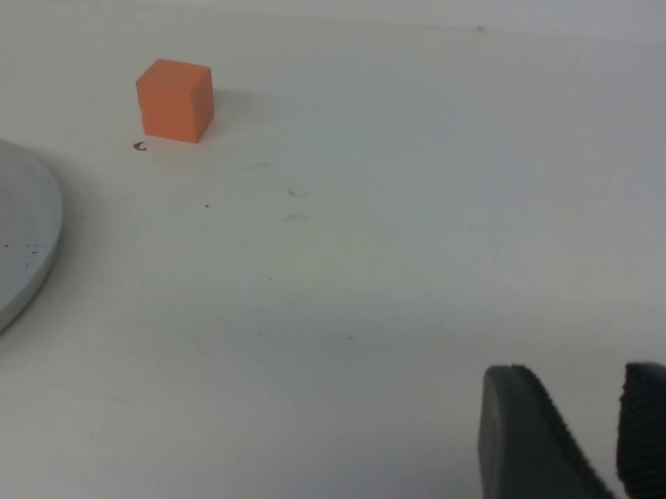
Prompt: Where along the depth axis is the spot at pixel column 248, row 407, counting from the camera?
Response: Close to 10.4 inches.

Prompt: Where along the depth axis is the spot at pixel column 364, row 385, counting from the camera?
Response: Close to 10.9 inches.

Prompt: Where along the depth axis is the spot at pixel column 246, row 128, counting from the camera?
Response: Close to 16.5 inches.

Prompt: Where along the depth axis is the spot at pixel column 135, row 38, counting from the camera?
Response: Close to 19.8 inches.

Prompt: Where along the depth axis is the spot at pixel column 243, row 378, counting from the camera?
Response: Close to 10.8 inches.

